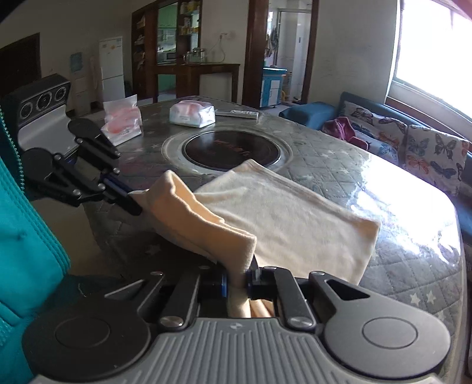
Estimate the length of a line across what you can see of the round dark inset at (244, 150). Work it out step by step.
Actual size ≈ 23.7 cm
Endpoints: (182, 150), (280, 150)
Apparent size = 280 − 182 = 98 px
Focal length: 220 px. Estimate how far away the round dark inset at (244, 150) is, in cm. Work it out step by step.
Distance = focal length × actual size / apparent size = 220 × 23.7 / 98 = 53.2 cm
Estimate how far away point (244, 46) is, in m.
2.06
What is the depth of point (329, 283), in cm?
8.5
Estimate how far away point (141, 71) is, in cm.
345.7
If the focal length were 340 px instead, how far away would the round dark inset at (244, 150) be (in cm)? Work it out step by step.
Distance = focal length × actual size / apparent size = 340 × 23.7 / 98 = 82.2 cm
